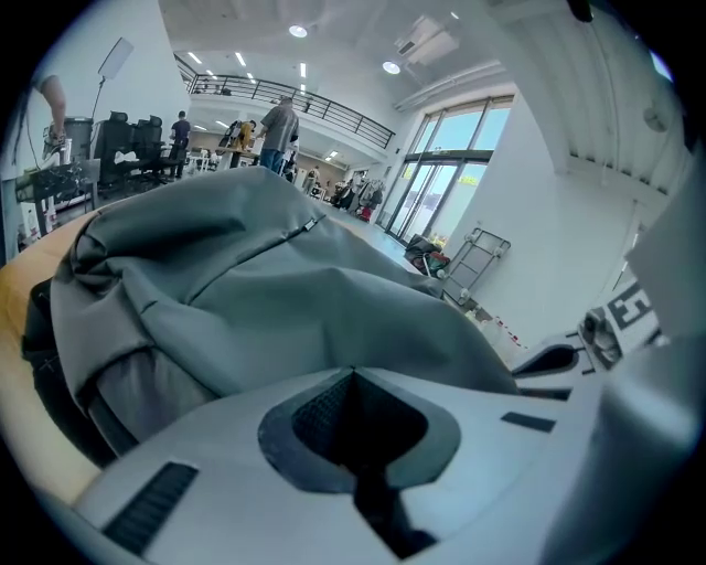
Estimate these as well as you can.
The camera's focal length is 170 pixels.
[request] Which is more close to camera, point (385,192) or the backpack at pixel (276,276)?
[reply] The backpack at pixel (276,276) is closer to the camera.
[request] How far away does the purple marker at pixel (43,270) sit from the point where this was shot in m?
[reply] This image doesn't seem to have a purple marker in it.
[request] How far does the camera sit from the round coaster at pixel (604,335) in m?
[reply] I'd need a view that shows the round coaster, and this one doesn't.
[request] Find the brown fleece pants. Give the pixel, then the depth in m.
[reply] I can't tell, because I don't see any brown fleece pants.
